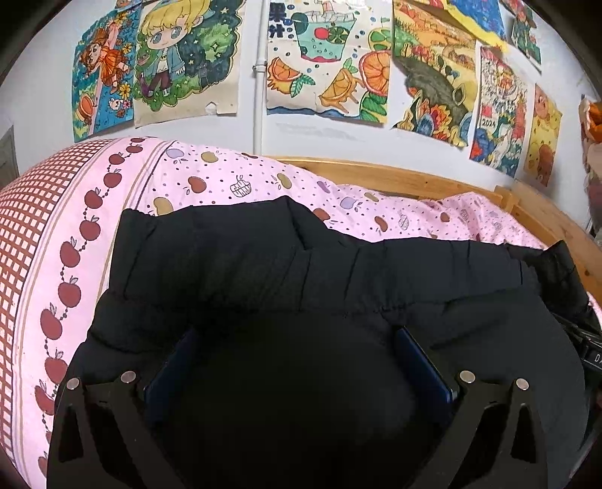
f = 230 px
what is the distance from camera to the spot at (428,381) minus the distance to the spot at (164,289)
roughly -0.039 meters
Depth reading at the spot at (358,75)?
roughly 0.361 meters
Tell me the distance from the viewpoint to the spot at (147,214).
roughly 0.133 meters
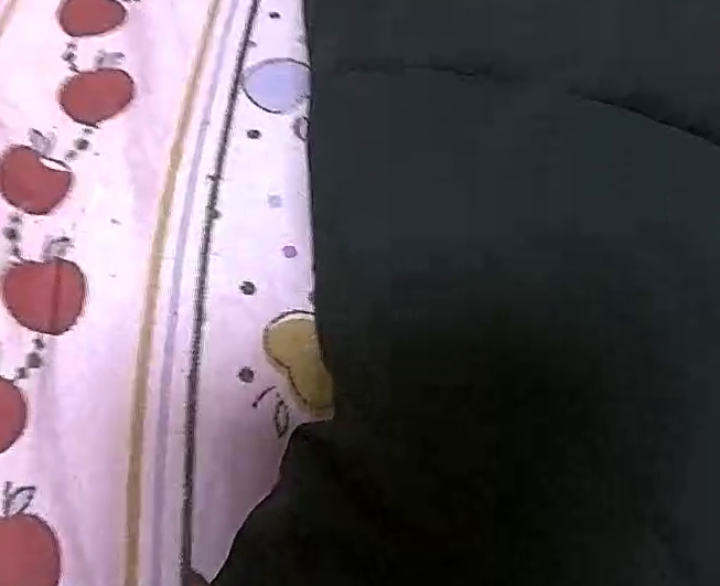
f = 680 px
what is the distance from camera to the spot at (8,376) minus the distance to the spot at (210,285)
roughly -0.021 meters
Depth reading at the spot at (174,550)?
roughly 0.111 meters
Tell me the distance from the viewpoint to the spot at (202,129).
roughly 0.149 meters
